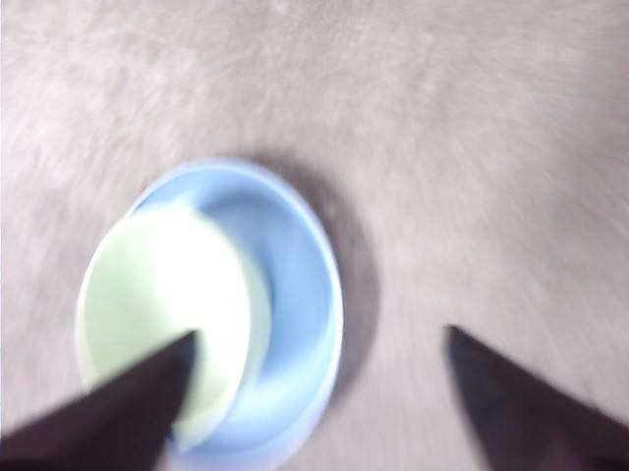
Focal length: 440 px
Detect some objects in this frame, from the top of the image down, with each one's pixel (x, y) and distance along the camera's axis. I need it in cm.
1. light green cup: [157, 276], 29.3 cm
2. blue bowl: [273, 414], 26.7 cm

